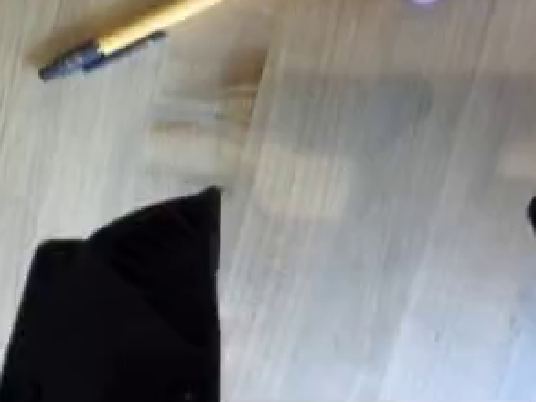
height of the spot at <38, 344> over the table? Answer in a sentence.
It's 21.6 cm up.
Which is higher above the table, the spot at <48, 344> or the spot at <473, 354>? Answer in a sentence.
The spot at <48, 344> is higher.
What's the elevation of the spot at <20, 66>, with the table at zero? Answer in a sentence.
Its height is 0.0 cm.
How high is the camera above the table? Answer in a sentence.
The camera is at 31.0 cm.
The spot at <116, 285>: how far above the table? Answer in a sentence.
Its height is 20.2 cm.
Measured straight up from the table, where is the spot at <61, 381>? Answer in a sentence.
It's 22.2 cm up.
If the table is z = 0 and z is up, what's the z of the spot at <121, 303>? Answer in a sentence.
It's 20.7 cm up.
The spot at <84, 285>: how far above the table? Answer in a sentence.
Its height is 20.2 cm.
